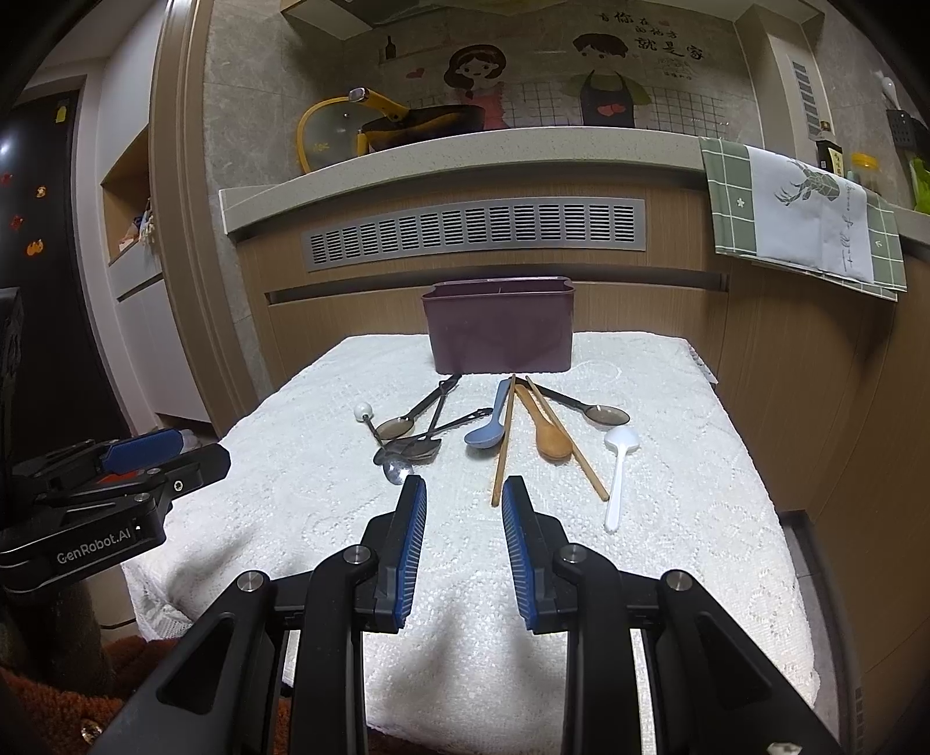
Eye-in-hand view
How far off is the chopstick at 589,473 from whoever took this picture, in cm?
about 27.9 cm
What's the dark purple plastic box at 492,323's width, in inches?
about 7.0 in
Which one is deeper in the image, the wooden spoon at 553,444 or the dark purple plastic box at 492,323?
the dark purple plastic box
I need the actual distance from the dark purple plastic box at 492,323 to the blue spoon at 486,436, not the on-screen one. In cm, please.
about 16.3 cm
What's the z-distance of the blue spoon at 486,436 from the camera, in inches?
about 12.7 in
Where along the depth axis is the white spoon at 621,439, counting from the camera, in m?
about 0.303 m
